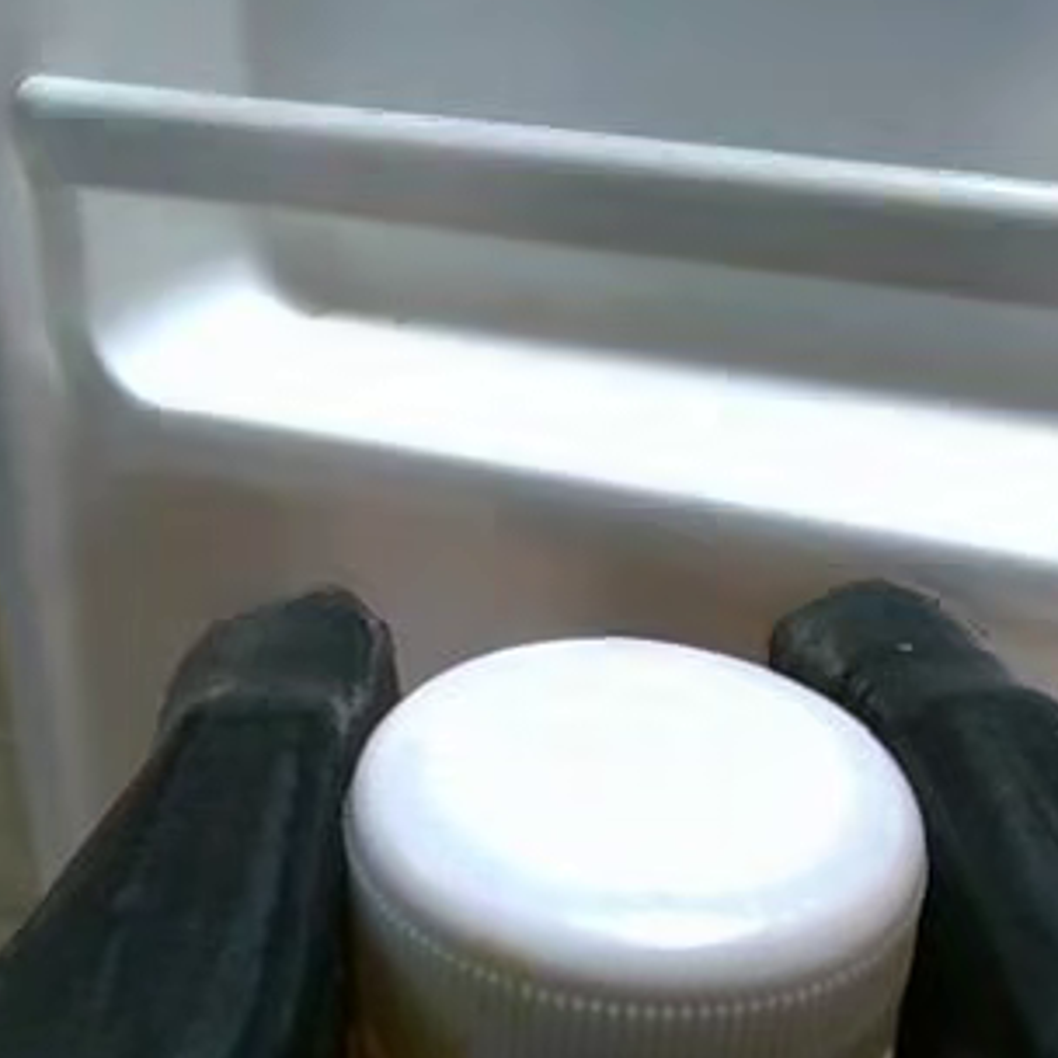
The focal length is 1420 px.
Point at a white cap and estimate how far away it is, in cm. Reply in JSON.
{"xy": [638, 861], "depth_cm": 6.4}
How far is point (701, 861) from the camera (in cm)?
6.4
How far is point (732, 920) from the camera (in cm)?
6.1
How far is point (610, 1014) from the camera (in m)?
0.06
